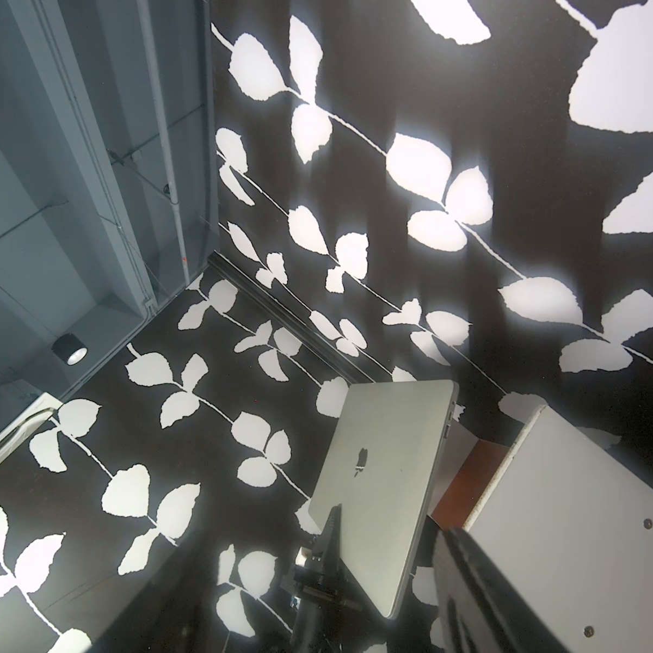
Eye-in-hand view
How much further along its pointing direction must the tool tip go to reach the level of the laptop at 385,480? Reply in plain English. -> Moving straight along its axis, the tool tip reaches the level of the laptop at 385,480 after 23.8 centimeters.
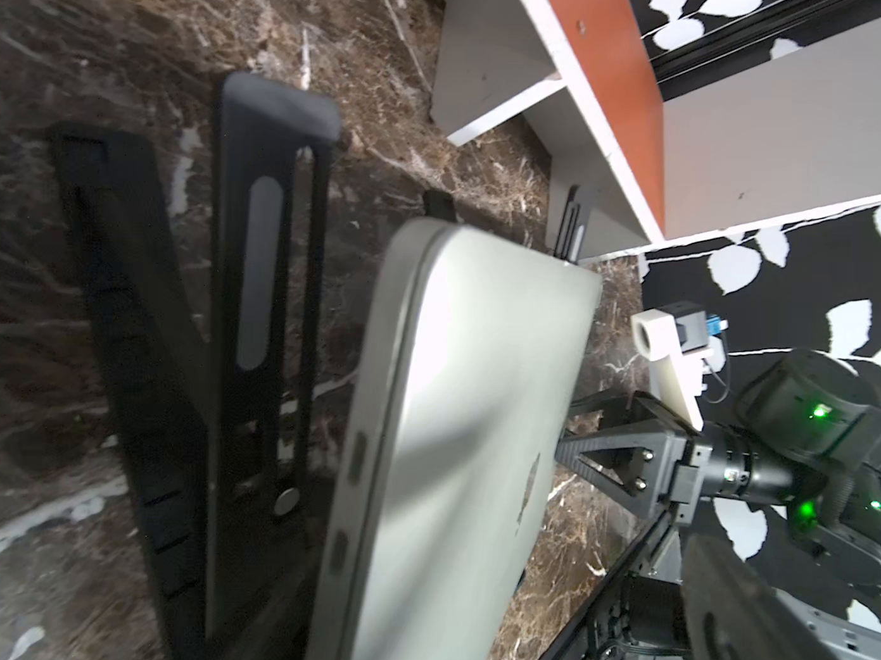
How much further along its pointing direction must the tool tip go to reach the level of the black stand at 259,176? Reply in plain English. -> Moving straight along its axis, the tool tip reaches the level of the black stand at 259,176 after 4.0 centimeters.
